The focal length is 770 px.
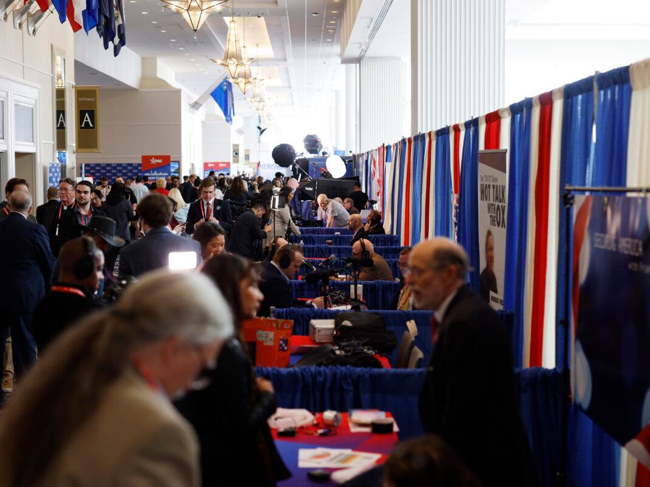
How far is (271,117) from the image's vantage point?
45.9 meters

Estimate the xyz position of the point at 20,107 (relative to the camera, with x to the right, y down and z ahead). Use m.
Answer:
(-4.81, -2.15, 12.15)

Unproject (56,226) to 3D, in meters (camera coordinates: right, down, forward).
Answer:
(-2.45, -0.16, 7.01)

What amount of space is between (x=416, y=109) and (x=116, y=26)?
545 cm

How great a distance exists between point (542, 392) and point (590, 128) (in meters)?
1.35

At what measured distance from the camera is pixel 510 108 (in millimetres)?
4749

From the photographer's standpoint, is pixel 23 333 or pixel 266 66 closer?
pixel 23 333

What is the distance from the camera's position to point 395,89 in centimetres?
1861

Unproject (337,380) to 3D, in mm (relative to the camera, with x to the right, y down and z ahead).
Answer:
(65, 728, 4078)

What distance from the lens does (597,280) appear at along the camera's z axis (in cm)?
290

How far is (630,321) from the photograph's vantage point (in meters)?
2.63

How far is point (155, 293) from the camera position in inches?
49.6

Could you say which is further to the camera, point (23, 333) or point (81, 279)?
point (23, 333)

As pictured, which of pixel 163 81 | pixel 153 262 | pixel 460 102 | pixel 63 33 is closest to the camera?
pixel 153 262

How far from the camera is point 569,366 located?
12.0ft

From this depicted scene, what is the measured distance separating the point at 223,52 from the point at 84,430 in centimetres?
2517

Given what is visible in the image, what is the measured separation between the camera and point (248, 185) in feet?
79.4

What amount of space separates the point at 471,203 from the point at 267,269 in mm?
1627

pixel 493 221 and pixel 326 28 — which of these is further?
pixel 326 28

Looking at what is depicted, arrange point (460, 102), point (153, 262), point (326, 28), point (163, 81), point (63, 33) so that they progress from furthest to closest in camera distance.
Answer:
point (163, 81), point (326, 28), point (63, 33), point (460, 102), point (153, 262)

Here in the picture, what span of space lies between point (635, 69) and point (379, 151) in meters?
10.4

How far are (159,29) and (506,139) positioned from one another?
17.7 metres

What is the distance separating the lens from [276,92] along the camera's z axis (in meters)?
43.9
